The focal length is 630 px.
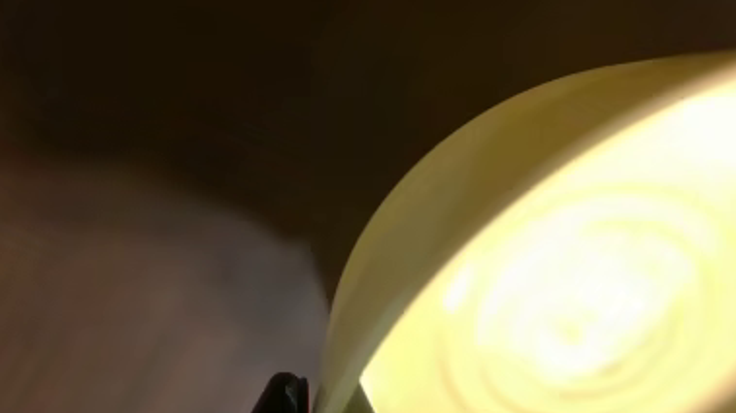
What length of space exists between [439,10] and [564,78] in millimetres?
26

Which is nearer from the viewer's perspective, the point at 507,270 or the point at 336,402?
the point at 336,402

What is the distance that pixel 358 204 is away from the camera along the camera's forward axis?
0.389 feet

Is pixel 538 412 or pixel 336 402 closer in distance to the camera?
pixel 336 402

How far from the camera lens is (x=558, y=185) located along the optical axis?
115mm

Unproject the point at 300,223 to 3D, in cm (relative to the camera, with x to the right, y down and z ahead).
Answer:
(-1.3, 0.3, 11.9)

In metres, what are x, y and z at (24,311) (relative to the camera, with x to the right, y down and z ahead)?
(-0.071, 0.022, 0.123)

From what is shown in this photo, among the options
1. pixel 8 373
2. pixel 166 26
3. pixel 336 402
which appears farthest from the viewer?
pixel 8 373

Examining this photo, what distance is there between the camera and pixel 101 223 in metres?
0.12

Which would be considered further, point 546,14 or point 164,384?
point 164,384

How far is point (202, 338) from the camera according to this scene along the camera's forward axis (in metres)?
0.13

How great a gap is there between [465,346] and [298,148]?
0.167ft

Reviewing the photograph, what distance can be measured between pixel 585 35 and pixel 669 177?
31 millimetres

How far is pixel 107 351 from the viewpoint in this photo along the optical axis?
0.13 m

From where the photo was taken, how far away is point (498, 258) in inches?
4.71

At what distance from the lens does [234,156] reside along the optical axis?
0.372ft

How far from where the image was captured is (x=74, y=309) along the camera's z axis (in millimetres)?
123

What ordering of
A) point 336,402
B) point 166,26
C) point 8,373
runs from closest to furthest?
point 336,402 < point 166,26 < point 8,373

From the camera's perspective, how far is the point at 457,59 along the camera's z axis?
0.359 ft

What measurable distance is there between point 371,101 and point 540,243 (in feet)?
0.13

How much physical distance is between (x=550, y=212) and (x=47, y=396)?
11.1 centimetres

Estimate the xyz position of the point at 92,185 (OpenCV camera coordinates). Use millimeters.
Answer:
(-52, -4, 114)

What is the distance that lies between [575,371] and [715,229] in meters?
0.04
